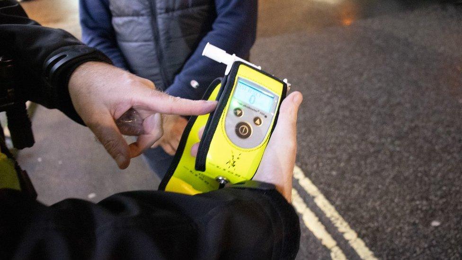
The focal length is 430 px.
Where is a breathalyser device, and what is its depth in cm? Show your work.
Pixel: (228, 128)
Edge pixels: (190, 193), (260, 67)
Size in the image = sqrt((260 - 190)**2 + (193 - 67)**2) = 144 px
Real size ~ 15.0 cm
Distance from the camera = focal length * real size / size in the image = 430 * 15.0 / 144 = 44.8 cm
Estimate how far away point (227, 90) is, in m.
0.449
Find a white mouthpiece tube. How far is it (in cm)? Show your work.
Pixel: (223, 57)
Edge pixels: (203, 49), (261, 69)
Size in the image = sqrt((261 - 203)**2 + (69 - 49)**2) = 61 px
Real size ~ 6.5 cm
Distance from the camera = focal length * real size / size in the image = 430 * 6.5 / 61 = 45.8 cm
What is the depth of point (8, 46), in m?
0.434
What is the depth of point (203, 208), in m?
0.322
